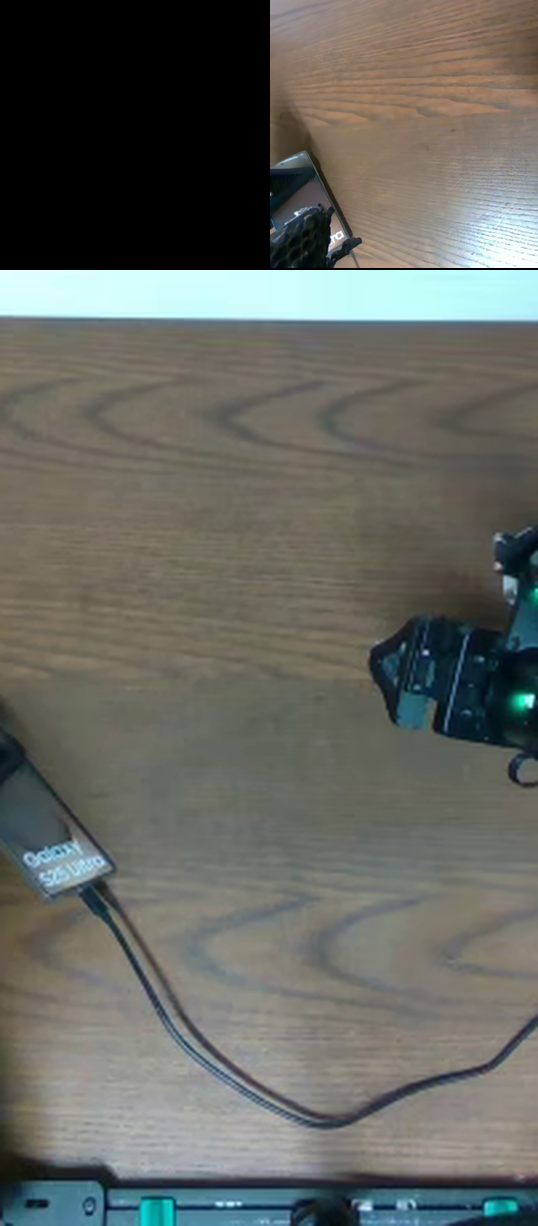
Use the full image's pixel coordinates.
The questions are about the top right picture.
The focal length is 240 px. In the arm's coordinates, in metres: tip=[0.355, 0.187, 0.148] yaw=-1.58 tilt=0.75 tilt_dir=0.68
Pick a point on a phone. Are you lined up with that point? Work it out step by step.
Phone: pixel (313, 196)
Spot straight below the gripper: (515, 188)
Error right in the image ≈ -0.288 m
Error up in the image ≈ -0.029 m
Image right, in the arm's axes = (cos(yaw), sin(yaw)) = (cos(-1.58), sin(-1.58)) = (-0.009, -1.000)
Image up, in the arm's axes = (-sin(yaw), cos(yaw)) = (1.000, -0.009)
Move = error right · image right + error up · image up = -0.288 · (-0.009, -1.000) + (-0.029) · (1.000, -0.009) = (-0.026, 0.288) m
New position = tip + move = (0.355, 0.187) + (-0.026, 0.288) = (0.329, 0.475) m
Distance to move = √((-0.026)² + 0.288²) = 0.289 m
Lined up (within 0.02 m)? 0.289 ≥ 0.02, so no
